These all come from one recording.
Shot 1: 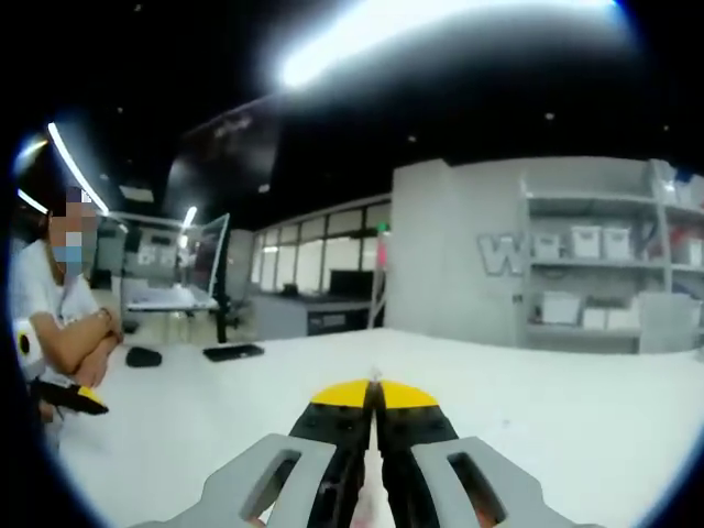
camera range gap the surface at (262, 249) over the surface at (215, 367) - 498.6 cm.
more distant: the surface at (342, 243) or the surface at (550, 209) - The surface at (342, 243).
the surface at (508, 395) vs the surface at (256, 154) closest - The surface at (508, 395).
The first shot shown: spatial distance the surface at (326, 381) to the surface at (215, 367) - 25.9 cm.
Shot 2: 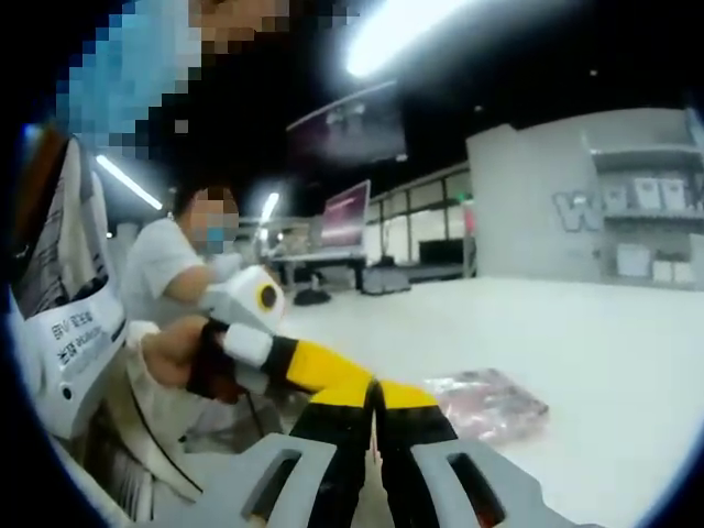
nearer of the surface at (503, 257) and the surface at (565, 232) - The surface at (565, 232).
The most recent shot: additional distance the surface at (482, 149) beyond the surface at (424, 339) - 223.8 cm.
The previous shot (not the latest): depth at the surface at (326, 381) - 46.6 cm.
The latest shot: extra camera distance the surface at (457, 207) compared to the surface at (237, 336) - 365.4 cm.
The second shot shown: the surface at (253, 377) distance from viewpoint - 12.7 cm.
